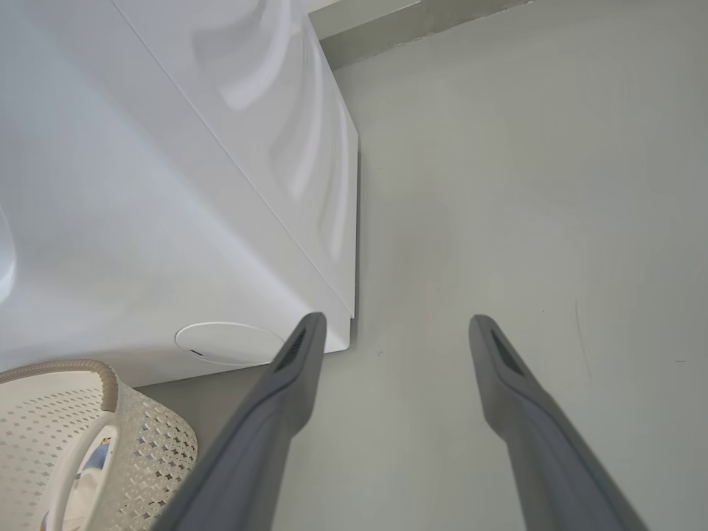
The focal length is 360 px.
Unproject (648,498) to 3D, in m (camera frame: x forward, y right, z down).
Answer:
(0.244, 0.216, 0.172)

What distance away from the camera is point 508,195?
18.25 inches

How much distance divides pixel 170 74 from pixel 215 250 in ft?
0.357

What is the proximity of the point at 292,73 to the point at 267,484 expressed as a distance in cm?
42.4

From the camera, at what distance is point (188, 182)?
217 millimetres

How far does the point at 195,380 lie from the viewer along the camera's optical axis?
48.6 centimetres

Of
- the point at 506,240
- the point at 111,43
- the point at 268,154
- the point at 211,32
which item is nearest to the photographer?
the point at 111,43

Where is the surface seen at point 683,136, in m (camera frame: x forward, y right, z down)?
(0.409, 0.407, -0.161)

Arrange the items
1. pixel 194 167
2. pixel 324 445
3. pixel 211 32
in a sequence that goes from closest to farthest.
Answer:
pixel 194 167 < pixel 211 32 < pixel 324 445

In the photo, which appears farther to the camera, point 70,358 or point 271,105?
point 70,358

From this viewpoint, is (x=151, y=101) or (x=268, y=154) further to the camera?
(x=268, y=154)

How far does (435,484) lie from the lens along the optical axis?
310mm

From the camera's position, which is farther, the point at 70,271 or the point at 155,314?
the point at 155,314

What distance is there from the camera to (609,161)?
430 mm

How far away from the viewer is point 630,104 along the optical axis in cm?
47.4

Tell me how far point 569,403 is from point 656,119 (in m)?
0.400

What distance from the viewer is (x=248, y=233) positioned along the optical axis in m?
0.262

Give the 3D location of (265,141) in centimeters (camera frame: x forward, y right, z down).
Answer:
(31.1, -7.3, -10.3)

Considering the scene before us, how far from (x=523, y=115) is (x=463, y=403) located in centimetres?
44.7

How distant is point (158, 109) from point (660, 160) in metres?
0.515

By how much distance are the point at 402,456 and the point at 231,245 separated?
0.241 meters

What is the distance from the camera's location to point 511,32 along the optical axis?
0.708 meters

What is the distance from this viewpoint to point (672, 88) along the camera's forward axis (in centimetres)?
45.8
